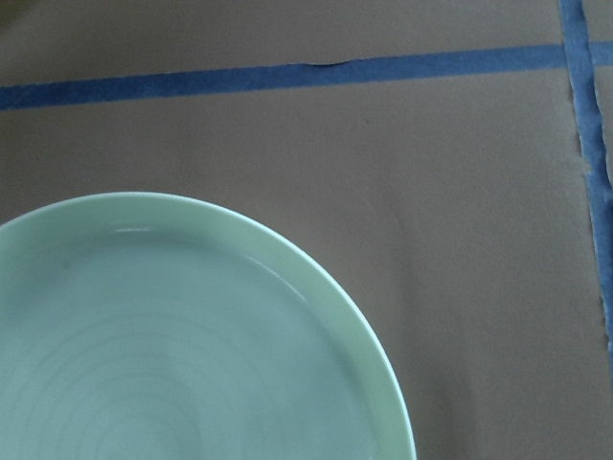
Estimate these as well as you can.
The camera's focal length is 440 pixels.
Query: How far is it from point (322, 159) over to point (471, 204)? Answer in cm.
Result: 6 centimeters
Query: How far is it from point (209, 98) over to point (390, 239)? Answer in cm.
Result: 9 centimeters
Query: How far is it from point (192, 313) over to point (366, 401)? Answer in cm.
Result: 7 centimeters
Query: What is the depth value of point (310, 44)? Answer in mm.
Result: 176 millimeters
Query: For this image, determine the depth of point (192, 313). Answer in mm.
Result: 159 millimeters
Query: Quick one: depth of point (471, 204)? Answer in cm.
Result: 17 centimeters
